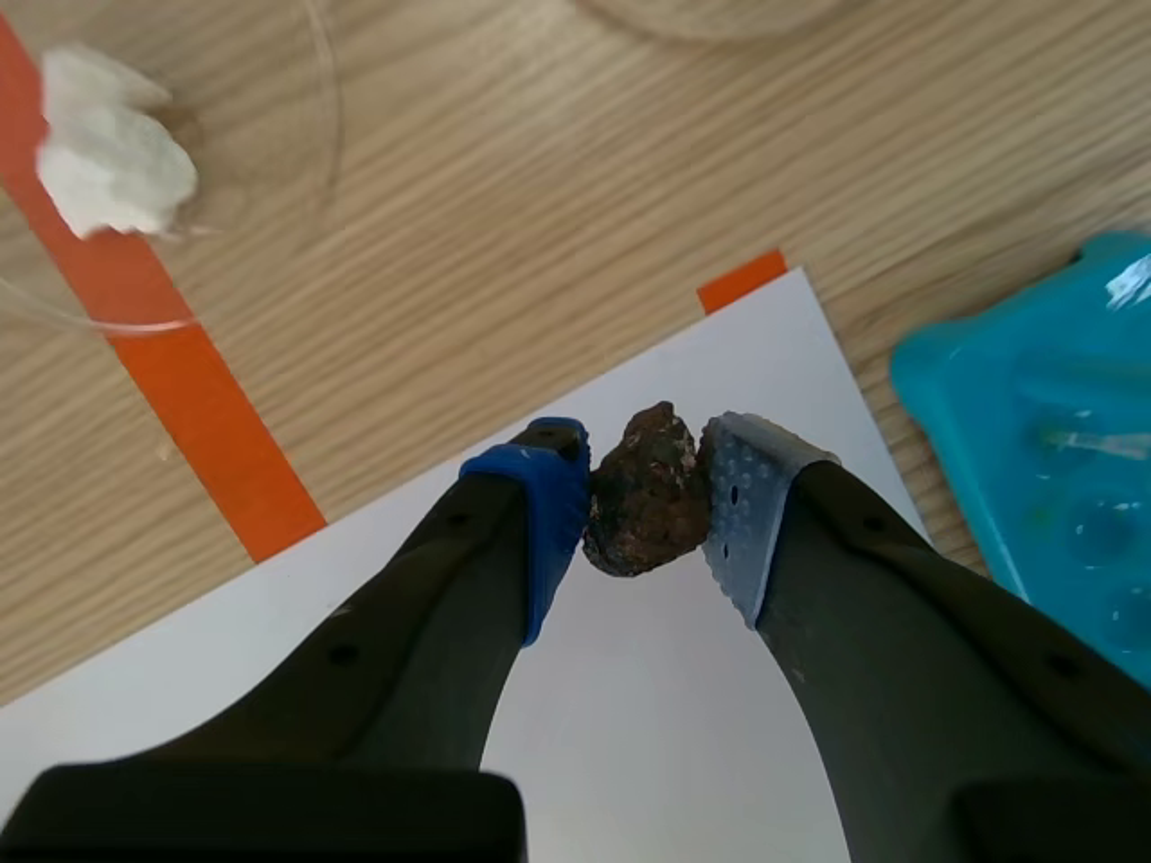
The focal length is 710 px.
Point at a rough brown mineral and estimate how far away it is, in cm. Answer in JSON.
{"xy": [650, 484], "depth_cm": 13.6}
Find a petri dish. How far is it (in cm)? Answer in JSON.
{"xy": [245, 67], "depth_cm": 14.3}
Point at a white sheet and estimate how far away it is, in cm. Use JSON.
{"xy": [653, 741], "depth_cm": 17.0}
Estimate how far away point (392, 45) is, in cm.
14.2
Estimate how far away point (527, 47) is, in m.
0.142
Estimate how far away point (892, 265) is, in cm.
15.0
